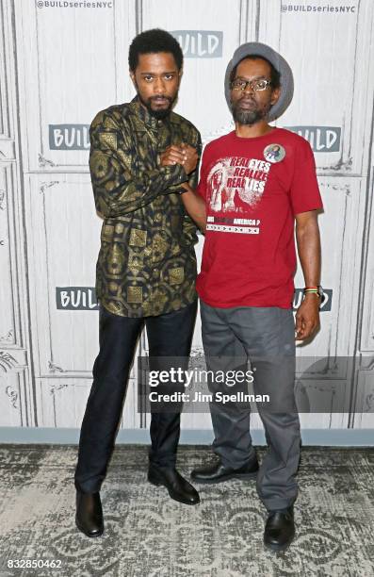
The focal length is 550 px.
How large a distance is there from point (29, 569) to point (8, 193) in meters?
1.81

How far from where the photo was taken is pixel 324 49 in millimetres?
2771

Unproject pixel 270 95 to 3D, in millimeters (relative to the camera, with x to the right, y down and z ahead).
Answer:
(348, -800, 2293)

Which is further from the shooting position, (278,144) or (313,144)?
(313,144)

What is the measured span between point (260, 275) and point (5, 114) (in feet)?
5.23

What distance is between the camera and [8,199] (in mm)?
2941

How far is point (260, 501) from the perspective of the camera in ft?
8.68

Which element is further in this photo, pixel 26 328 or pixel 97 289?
pixel 26 328

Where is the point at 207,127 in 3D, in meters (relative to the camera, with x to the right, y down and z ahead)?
(0.11, -0.84, 2.88)

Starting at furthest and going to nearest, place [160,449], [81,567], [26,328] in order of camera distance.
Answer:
1. [26,328]
2. [160,449]
3. [81,567]

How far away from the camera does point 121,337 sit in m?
2.32

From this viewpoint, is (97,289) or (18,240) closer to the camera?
(97,289)

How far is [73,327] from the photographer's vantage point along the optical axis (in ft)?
10.2

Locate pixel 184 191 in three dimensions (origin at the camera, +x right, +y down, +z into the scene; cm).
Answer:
(-1, -41, 235)

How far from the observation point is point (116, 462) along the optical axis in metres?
2.99

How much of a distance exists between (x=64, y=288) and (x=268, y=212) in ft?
4.35

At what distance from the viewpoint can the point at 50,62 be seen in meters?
2.78

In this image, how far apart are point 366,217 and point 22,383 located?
2.14 m

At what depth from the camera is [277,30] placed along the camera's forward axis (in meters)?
2.76

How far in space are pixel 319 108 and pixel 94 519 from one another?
2248 millimetres

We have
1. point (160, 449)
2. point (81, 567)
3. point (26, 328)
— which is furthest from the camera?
point (26, 328)

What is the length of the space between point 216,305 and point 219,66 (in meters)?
1.26

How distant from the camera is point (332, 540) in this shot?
7.78 feet
